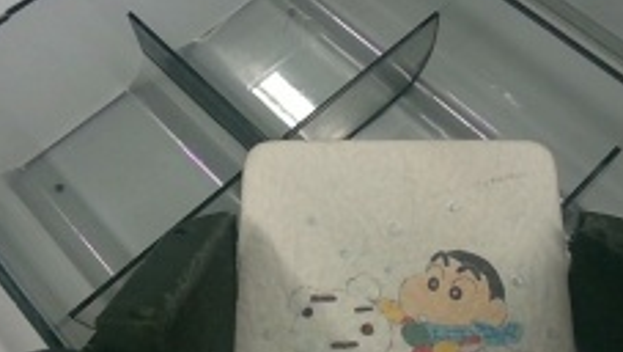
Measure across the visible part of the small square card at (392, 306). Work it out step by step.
Physical span ≈ 5.0 cm
Opposite edges: (240, 306), (566, 306)
Span in pixels = 566 - 240 = 326 px
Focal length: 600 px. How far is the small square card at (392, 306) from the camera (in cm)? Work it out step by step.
Distance from the camera = focal length · physical span / span in pixels = 600 · 5.0 / 326 = 9.2 cm
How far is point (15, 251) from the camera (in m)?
0.16
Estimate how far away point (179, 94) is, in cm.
18.0
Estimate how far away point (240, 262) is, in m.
0.10
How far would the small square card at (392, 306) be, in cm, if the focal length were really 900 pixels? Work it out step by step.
Distance from the camera = focal length · physical span / span in pixels = 900 · 5.0 / 326 = 13.8 cm
